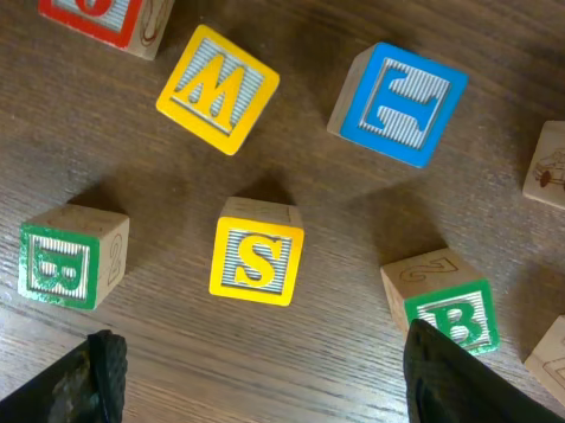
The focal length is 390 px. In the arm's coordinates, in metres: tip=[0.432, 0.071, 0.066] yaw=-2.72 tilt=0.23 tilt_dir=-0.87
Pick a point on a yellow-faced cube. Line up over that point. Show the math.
Yellow-faced cube: pixel (259, 225)
Going straight down, the gripper lands at: (257, 280)
Offset right in the image ≈ 0.000 m
Offset up in the image ≈ 0.021 m
Image right, in the arm's axes = (cos(yaw), sin(yaw)) = (cos(-2.72), sin(-2.72)) = (-0.912, -0.409)
Image up, in the arm's axes = (-sin(yaw), cos(yaw)) = (0.409, -0.912)
Move = offset right · image right + offset up · image up = 0.000 · (-0.912, -0.409) + 0.021 · (0.409, -0.912) = (0.009, -0.019) m
Goal = tip + move = (0.432, 0.071) + (0.009, -0.019) = (0.441, 0.052) m
Distance to move = √(0.009² + (-0.019)²) = 0.021 m
Already lined up (within 0.02 m)? 0.021 ≥ 0.02, so no
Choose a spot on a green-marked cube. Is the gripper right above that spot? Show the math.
Green-marked cube: pixel (436, 288)
Going straight down, the gripper lands at: (257, 280)
Offset right in the image ≈ 0.064 m
Offset up in the image ≈ -0.002 m
Image right, in the arm's axes = (cos(yaw), sin(yaw)) = (cos(-2.72), sin(-2.72)) = (-0.912, -0.409)
Image up, in the arm's axes = (-sin(yaw), cos(yaw)) = (0.409, -0.912)
Move = offset right · image right + offset up · image up = 0.064 · (-0.912, -0.409) + (-0.002) · (0.409, -0.912) = (-0.059, -0.024) m
Goal = tip + move = (0.432, 0.071) + (-0.059, -0.024) = (0.373, 0.047) m
Distance to move = √((-0.059)² + (-0.024)²) = 0.064 m
Lined up (within 0.02 m)? 0.064 ≥ 0.02, so no
